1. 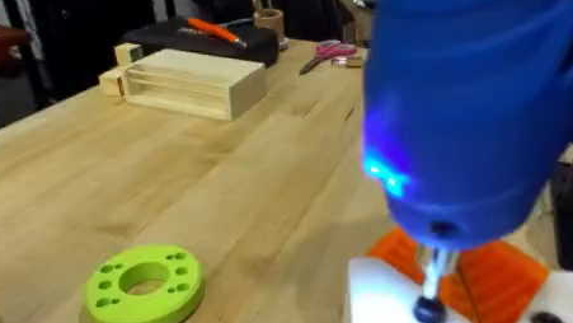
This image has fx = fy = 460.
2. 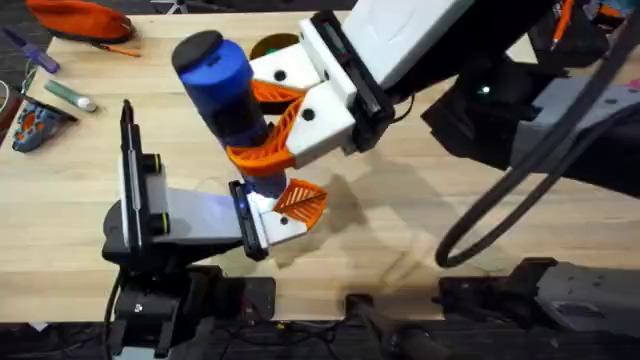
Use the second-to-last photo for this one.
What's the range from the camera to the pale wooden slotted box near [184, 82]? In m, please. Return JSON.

{"result_m": 0.70}

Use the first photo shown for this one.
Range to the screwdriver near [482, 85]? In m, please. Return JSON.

{"result_m": 0.09}

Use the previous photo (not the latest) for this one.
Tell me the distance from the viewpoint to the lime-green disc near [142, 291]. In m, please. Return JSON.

{"result_m": 0.38}

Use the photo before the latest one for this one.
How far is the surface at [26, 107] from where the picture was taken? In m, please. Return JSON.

{"result_m": 2.91}

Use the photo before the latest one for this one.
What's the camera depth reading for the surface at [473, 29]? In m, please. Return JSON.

{"result_m": 0.09}

